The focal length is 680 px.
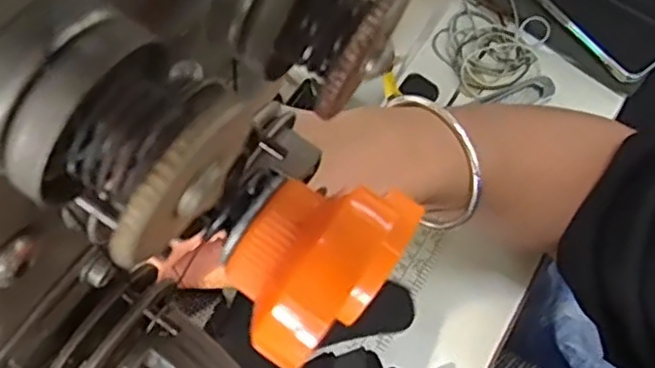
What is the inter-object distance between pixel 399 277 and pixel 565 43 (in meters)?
0.231

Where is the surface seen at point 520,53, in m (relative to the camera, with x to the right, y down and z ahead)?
(0.155, -0.104, 0.518)

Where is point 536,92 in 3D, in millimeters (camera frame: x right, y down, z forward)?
(164, -71, 508)

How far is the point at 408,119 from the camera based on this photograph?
29.0cm

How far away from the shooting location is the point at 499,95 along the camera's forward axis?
20.16 inches

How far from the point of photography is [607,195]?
1.241 ft

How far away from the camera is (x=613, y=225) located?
0.365 metres

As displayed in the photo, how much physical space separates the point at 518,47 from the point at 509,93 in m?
0.040

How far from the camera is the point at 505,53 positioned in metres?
0.520

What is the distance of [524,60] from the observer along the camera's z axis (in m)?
0.517

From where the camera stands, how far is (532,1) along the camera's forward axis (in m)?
0.520

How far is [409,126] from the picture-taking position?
0.933 ft

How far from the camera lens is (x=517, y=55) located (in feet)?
1.701

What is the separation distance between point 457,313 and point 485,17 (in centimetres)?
24.4

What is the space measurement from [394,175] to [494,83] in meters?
0.278

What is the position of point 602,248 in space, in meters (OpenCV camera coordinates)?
(0.155, 0.035, 0.371)

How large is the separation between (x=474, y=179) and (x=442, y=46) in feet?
0.831
